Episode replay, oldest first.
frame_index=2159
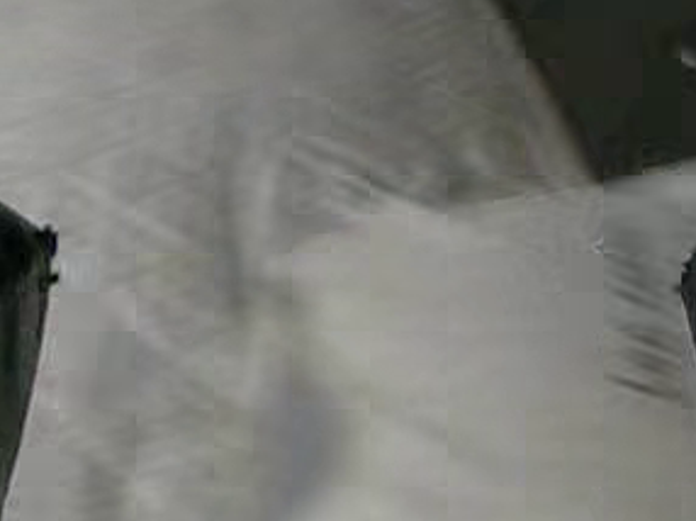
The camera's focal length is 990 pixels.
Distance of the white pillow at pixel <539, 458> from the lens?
41.4 centimeters
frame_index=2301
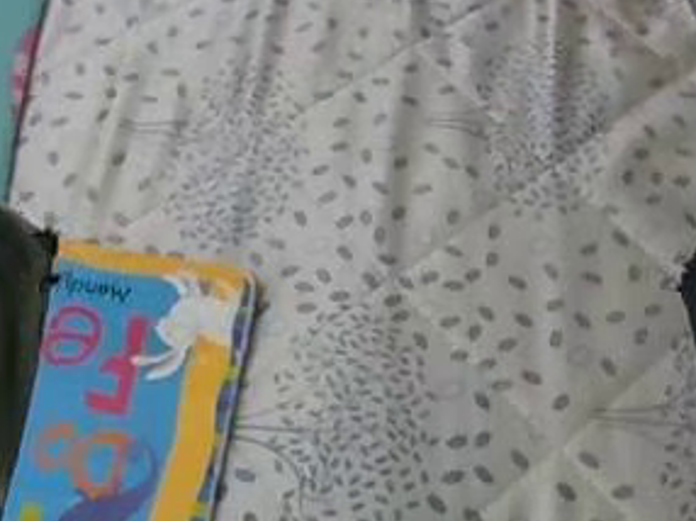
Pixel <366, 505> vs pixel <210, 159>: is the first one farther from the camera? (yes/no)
no
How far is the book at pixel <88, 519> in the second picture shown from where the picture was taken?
35.7 centimeters
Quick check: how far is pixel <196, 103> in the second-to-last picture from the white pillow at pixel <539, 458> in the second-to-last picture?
65.8 centimeters
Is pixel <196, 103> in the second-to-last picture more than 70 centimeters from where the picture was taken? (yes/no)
yes
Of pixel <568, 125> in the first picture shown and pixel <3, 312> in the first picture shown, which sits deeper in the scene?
pixel <568, 125> in the first picture shown
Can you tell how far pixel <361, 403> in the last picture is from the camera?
39.6 centimeters
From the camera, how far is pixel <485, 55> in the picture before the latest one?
109.1 centimeters
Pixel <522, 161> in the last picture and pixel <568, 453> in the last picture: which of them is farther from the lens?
pixel <522, 161> in the last picture
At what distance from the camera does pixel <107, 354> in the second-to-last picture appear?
68.8 centimeters
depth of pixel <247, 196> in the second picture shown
44.3 centimeters
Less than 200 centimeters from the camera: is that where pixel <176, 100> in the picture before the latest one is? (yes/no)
yes
